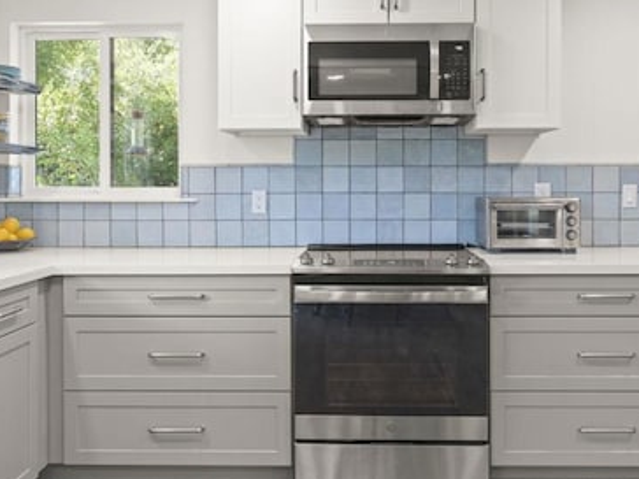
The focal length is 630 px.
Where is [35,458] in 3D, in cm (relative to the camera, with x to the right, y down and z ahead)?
(-103, 80, 246)

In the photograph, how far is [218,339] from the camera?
8.11 feet

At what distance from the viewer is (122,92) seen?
126 inches

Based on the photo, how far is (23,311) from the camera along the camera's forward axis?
232 cm

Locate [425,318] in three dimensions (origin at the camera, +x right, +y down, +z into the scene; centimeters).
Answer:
(40, 29, 237)

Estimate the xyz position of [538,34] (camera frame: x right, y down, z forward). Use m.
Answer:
(0.93, -0.87, 2.58)

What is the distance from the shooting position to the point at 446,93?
258 centimetres

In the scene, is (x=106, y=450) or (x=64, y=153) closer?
(x=106, y=450)

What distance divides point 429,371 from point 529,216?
813 millimetres

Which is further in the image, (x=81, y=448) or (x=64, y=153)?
(x=64, y=153)

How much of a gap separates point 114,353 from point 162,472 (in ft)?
1.67

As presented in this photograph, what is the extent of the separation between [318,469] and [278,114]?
1.43m

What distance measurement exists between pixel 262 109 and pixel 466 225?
111 centimetres

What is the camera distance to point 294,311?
2416 millimetres

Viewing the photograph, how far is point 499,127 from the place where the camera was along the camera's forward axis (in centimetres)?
265

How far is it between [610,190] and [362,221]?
3.94ft

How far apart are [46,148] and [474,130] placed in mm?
2108

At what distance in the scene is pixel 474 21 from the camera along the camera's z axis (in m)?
2.59

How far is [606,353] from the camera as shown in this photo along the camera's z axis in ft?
7.85

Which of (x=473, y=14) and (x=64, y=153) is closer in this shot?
(x=473, y=14)

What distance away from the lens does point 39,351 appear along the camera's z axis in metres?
2.45
